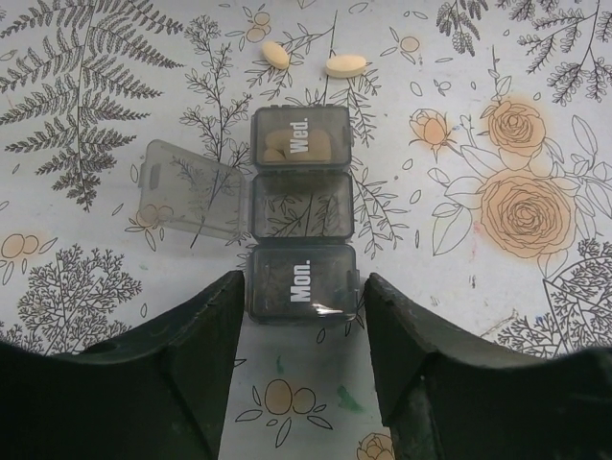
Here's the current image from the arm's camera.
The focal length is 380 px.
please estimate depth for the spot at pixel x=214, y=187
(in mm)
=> 168 mm
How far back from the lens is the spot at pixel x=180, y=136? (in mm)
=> 175 mm
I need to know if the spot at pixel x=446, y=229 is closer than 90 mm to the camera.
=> No
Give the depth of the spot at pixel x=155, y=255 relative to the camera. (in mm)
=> 160 mm
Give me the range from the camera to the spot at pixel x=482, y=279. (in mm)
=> 153 mm
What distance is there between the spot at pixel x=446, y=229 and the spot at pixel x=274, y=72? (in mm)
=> 110 mm
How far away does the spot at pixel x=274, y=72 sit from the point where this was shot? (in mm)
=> 183 mm
